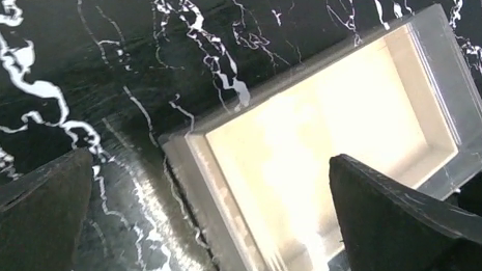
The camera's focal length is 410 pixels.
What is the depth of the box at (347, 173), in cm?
33.4
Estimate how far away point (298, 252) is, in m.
0.30
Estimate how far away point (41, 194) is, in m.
0.10
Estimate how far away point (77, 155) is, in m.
0.13
